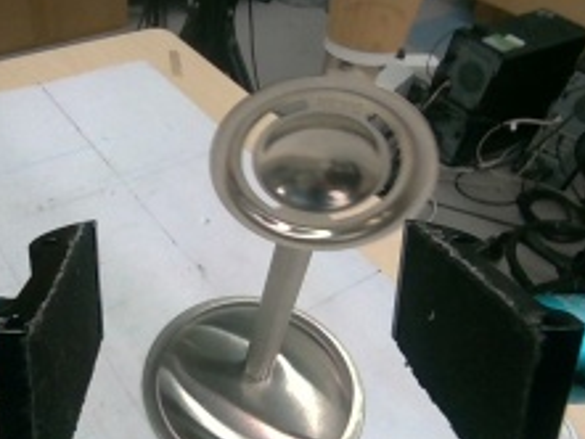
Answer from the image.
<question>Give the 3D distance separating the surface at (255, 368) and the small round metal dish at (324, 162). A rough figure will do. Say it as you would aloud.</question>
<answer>eighteen centimetres</answer>
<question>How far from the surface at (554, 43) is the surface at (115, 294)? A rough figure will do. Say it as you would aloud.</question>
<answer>one hundred fifty-five centimetres</answer>
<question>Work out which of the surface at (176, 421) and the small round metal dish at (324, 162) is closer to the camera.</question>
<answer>the small round metal dish at (324, 162)</answer>
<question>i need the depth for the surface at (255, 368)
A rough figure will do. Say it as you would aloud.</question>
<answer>thirty-seven centimetres</answer>
